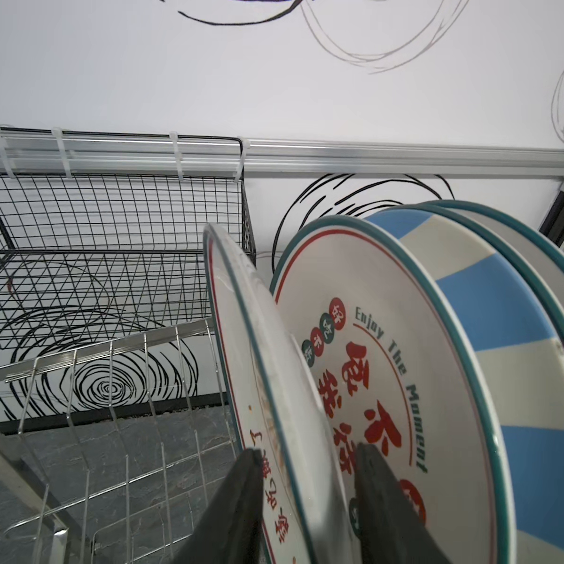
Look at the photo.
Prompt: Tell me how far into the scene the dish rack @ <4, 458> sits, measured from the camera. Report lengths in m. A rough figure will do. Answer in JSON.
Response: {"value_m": 0.23}

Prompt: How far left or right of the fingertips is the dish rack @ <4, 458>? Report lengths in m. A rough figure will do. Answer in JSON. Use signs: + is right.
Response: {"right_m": -0.22}

